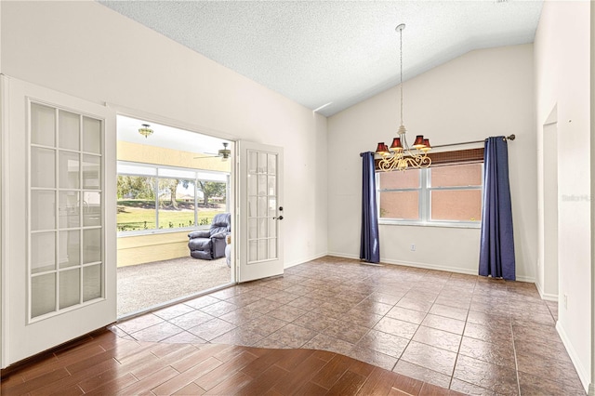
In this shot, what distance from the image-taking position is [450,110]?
4.96 m

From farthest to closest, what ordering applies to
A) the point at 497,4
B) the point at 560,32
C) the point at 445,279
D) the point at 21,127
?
the point at 445,279 → the point at 497,4 → the point at 560,32 → the point at 21,127

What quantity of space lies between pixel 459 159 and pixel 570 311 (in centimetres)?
308

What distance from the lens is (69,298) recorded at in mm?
2523

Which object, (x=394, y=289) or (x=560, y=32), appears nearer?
(x=560, y=32)

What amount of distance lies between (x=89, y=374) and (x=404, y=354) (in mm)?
2434

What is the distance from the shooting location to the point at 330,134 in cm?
642

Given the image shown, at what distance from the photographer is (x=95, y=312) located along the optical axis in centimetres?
265

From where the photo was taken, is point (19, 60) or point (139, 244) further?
point (139, 244)

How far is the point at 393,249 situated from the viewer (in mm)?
5566

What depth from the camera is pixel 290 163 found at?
212 inches

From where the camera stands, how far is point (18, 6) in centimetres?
225

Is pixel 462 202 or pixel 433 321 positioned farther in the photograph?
pixel 462 202

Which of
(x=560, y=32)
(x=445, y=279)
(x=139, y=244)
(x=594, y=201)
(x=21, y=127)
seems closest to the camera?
(x=594, y=201)

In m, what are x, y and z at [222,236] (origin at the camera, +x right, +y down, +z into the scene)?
(-1.66, 0.86, 6.17)

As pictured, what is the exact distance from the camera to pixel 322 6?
3.20 meters

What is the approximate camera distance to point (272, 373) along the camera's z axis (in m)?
2.05

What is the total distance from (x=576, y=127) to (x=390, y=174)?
3607mm

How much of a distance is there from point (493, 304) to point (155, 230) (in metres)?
6.56

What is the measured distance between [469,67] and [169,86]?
482 centimetres

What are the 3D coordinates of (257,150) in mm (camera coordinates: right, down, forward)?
(-639, -756, 4383)

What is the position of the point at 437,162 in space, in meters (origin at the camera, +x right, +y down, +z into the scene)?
(2.55, -0.65, 5.07)

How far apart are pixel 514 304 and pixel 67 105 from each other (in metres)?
5.23
